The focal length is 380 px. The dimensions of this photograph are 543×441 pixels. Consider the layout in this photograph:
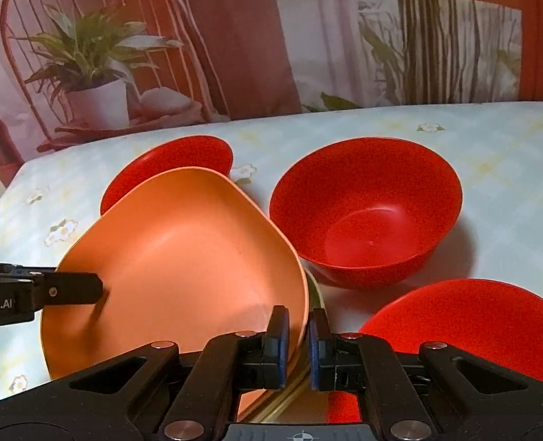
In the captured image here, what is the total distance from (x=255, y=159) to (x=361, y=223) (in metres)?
0.150

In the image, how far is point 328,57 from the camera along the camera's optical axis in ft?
1.467

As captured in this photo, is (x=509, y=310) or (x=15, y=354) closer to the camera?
(x=509, y=310)

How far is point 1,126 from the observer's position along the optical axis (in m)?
0.695

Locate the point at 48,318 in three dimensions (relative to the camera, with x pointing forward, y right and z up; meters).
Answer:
(0.178, -0.121, -0.051)

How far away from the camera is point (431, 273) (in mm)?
232

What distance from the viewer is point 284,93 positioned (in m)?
0.504

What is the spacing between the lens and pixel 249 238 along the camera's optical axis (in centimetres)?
18.5

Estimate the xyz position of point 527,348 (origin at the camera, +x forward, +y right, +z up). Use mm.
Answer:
(147, 121, -61)

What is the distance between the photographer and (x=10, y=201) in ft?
1.625

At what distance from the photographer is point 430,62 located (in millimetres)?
406

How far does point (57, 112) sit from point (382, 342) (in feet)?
2.391

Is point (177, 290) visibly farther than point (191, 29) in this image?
No

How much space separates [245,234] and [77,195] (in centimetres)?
33.8

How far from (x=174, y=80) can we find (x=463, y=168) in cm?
41.7

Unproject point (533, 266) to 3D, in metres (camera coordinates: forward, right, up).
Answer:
(0.210, 0.171, -0.030)

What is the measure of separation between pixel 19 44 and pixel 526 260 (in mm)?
772

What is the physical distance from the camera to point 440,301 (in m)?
0.169

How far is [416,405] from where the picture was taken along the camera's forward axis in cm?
6.0

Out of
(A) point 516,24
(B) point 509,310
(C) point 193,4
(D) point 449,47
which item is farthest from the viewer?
(C) point 193,4

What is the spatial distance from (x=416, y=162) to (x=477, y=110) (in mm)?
178

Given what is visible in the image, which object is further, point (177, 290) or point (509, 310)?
point (177, 290)

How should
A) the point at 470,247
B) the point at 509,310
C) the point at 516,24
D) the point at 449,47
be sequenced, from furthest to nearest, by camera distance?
the point at 449,47
the point at 516,24
the point at 470,247
the point at 509,310
